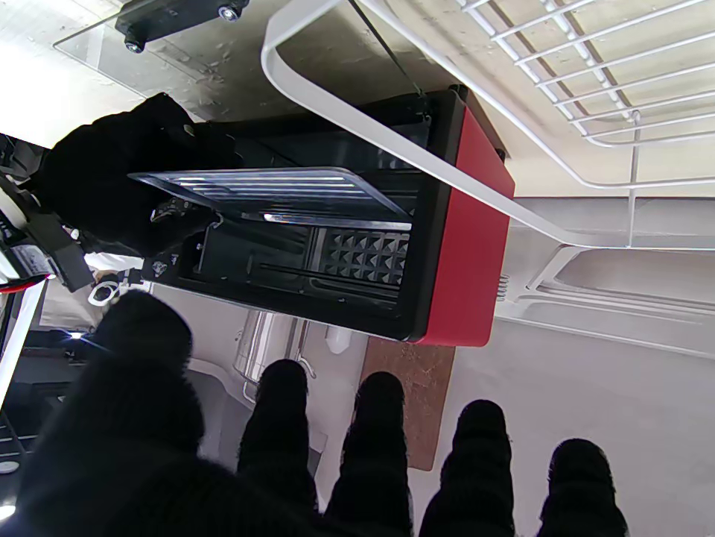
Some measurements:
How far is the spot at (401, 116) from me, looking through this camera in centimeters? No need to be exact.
Measured from the camera, the spot at (401, 116) is 29 cm away.

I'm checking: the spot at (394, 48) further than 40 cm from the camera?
No.

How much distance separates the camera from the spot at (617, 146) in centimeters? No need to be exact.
The z-distance from the camera to the spot at (617, 146) is 31 cm.

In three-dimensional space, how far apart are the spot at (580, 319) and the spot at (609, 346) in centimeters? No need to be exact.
Taking depth into account, the spot at (580, 319) and the spot at (609, 346) are 4 cm apart.

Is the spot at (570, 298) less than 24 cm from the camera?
No.

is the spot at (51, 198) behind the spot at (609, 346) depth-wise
No.

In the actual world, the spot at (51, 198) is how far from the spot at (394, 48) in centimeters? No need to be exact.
A string stretched from the spot at (51, 198) to the spot at (394, 48) would measure 28 cm.

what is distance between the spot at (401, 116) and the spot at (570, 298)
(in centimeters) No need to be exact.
The segment joining the spot at (401, 116) and the spot at (570, 298) has a length of 33 cm.

